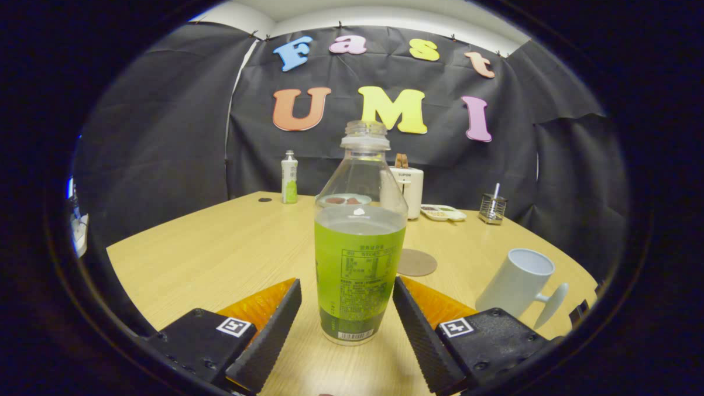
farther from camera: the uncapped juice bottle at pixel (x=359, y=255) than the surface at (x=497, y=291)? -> No
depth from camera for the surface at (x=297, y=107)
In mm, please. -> 821 mm
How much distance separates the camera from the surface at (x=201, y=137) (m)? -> 0.652 m
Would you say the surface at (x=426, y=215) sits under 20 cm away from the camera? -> No
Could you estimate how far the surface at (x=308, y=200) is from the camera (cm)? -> 73.8 cm
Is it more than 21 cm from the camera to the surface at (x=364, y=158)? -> No
